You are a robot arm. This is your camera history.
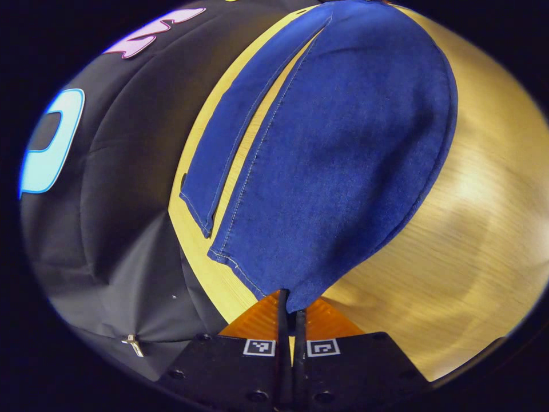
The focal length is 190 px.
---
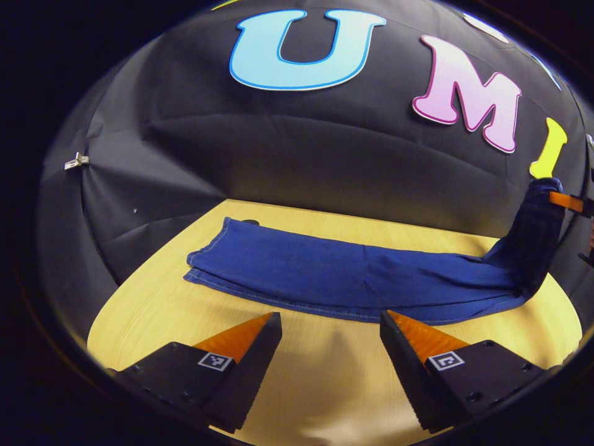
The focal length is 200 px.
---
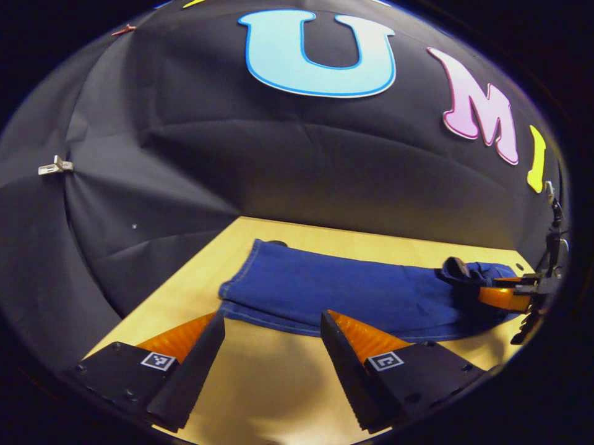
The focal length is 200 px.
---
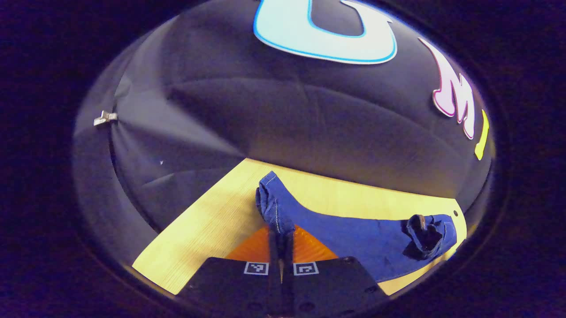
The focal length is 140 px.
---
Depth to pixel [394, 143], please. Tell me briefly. Somewhere near 262 millimetres.
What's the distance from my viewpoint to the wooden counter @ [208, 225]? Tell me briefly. 240 millimetres, roughly.
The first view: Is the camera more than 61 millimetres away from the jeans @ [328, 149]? Yes
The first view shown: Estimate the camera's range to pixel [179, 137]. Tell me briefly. The camera is 464 millimetres from pixel [179, 137].
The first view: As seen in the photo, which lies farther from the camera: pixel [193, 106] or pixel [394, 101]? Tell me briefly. The more distant is pixel [193, 106].
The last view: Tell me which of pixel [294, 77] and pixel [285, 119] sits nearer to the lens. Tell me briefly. Pixel [294, 77], by the look of it.
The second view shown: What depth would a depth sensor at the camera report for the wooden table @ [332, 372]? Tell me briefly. Around 178 millimetres.
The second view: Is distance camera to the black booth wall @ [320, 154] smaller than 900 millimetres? Yes
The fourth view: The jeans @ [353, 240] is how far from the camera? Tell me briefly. Depth: 220 millimetres.
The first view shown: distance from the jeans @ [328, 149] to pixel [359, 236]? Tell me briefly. They're about 77 millimetres apart.
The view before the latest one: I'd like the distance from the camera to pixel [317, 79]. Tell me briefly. Roughly 274 millimetres.
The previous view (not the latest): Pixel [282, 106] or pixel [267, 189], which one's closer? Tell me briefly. Pixel [282, 106] sits closer.
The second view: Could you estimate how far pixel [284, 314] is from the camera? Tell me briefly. Roughly 268 millimetres.
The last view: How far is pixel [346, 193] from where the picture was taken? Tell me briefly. Approximately 373 millimetres.
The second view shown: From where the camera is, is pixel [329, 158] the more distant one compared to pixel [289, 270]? Yes
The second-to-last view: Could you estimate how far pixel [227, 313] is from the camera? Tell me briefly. Close to 249 millimetres.
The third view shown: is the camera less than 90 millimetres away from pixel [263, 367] No
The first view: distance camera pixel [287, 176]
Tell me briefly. Its depth is about 159 millimetres.
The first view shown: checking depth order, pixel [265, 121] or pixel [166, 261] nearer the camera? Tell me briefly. Pixel [265, 121] is closer.
